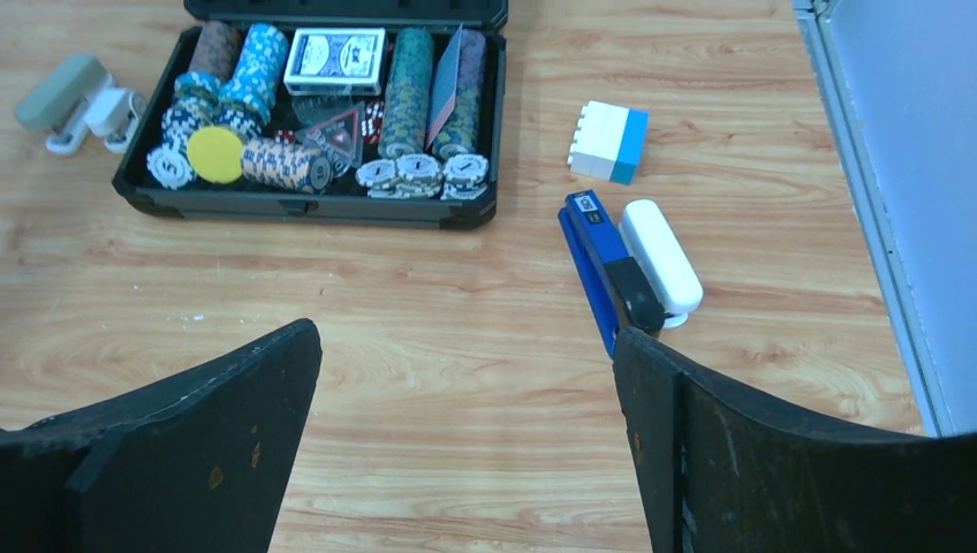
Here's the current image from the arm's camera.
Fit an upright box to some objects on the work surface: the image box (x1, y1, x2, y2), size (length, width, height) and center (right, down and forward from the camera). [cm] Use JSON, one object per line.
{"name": "toy building block", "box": [568, 100, 650, 184], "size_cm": [6.8, 6.2, 3.2], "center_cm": [11.2, -12.3, 46.8]}

